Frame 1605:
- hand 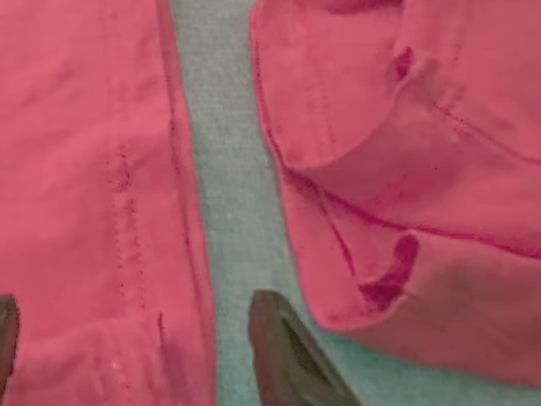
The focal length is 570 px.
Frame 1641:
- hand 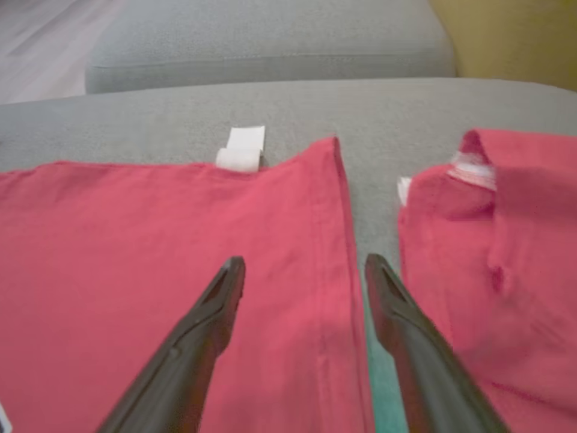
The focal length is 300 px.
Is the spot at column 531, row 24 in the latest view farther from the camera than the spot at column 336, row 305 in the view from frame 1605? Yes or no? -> yes
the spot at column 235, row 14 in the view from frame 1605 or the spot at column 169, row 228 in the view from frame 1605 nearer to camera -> spot at column 169, row 228 in the view from frame 1605
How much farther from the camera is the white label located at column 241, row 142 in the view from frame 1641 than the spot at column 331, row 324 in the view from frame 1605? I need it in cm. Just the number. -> 8.2
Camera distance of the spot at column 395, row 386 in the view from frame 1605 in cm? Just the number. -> 13.1
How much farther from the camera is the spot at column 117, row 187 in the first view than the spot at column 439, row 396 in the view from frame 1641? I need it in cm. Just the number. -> 8.0
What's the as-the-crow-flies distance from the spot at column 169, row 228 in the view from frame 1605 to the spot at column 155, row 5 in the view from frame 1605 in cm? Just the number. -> 8.0
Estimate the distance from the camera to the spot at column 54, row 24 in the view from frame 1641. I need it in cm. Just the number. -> 154.4
